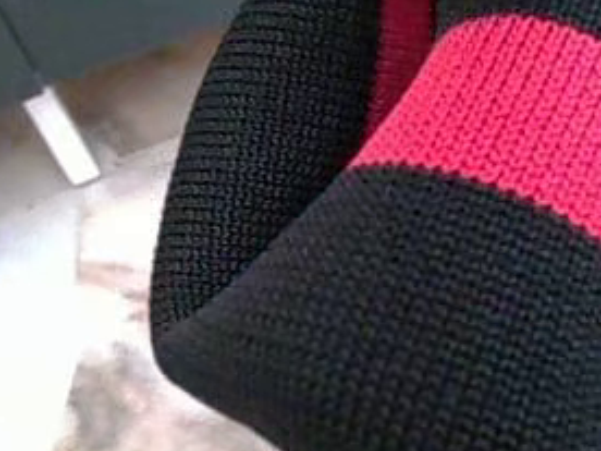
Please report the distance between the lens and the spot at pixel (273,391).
It's 6.1 cm away.
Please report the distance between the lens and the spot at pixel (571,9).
It's 6.7 cm away.
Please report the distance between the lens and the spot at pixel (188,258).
It's 9.2 cm away.
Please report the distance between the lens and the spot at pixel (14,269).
It's 107.8 cm away.
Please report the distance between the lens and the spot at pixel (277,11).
It's 9.7 cm away.
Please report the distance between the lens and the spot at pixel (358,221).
It's 6.3 cm away.
